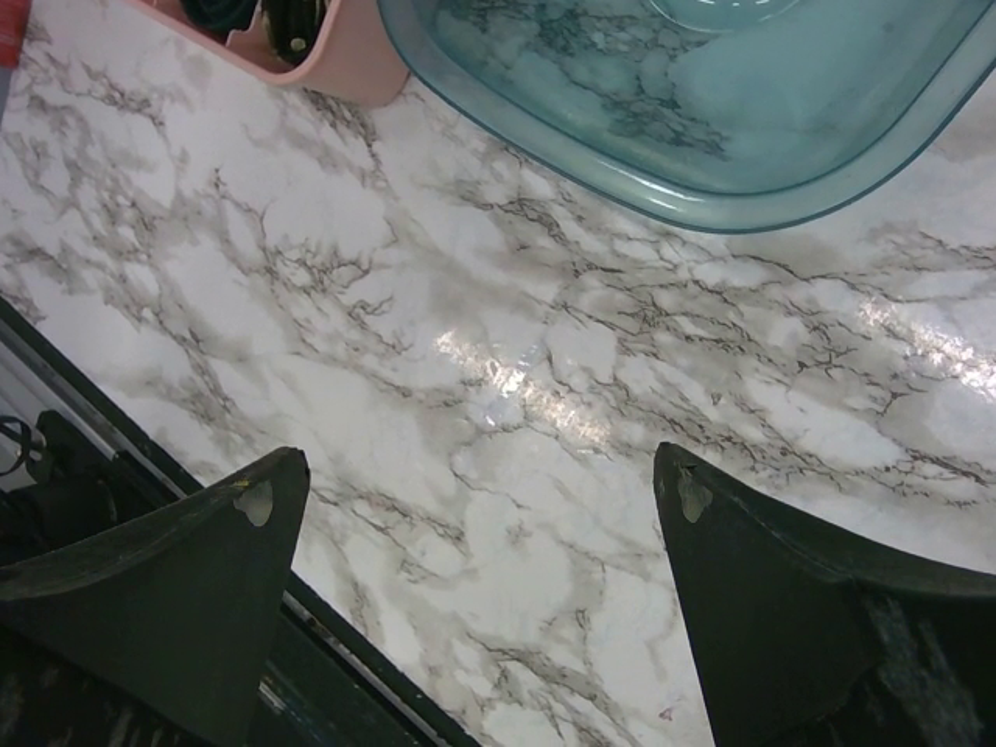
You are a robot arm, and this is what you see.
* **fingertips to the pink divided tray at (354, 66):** 25 centimetres.
